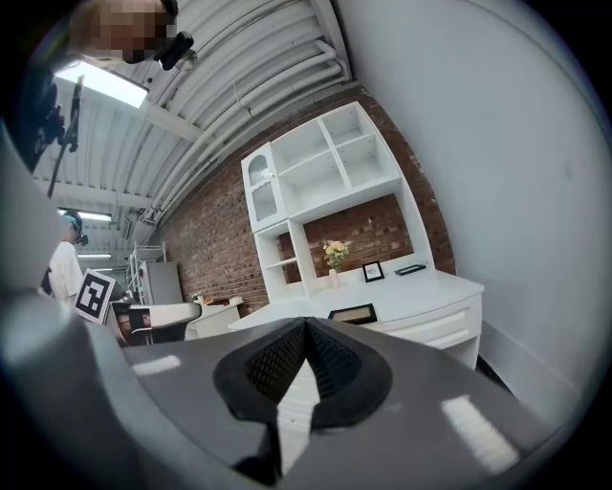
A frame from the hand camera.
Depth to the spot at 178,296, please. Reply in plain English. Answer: Looking through the camera, the spot at 178,296 is about 1.78 m away.
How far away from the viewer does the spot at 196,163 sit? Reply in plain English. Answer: As far as I can tell, the spot at 196,163 is 1.39 m from the camera.
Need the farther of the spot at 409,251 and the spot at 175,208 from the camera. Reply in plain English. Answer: As for the spot at 409,251 and the spot at 175,208, the farther away is the spot at 175,208.
